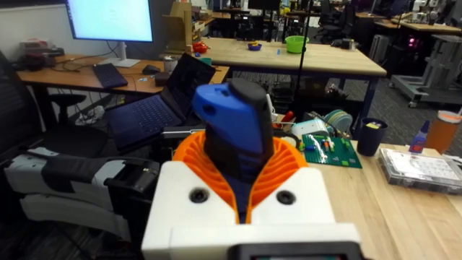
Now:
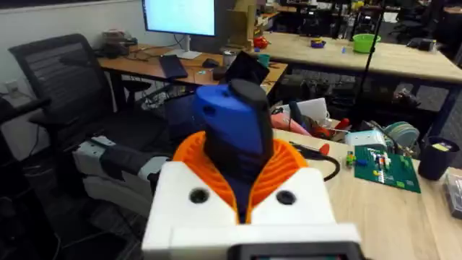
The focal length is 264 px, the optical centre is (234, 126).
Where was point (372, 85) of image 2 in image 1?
[306, 83]
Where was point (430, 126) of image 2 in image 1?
[358, 114]
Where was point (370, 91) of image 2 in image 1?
[305, 88]
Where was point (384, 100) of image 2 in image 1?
[318, 95]
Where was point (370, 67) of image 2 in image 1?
[304, 65]
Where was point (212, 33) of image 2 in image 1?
[150, 39]
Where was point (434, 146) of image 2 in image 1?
[367, 125]
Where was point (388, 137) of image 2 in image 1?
[328, 124]
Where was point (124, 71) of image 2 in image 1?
[51, 83]
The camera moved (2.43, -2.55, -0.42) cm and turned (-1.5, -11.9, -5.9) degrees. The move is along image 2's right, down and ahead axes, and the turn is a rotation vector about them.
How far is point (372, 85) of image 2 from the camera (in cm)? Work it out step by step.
In image 1: (306, 83)
Lens distortion: small
Corrected for the turn = (306, 83) rotated by (1.5, 11.9, 5.9) degrees = (375, 83)
Parallax in x = 375 − 372 = 3 px, too small to triangulate
Depth by eye ≈ 247.8 cm
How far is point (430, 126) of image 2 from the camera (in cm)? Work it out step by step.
In image 1: (358, 114)
Lens distortion: small
Corrected for the turn = (358, 114) rotated by (1.5, 11.9, 5.9) degrees = (435, 123)
Parallax in x = 435 − 430 = 5 px, too small to triangulate
Depth by eye ≈ 200.8 cm
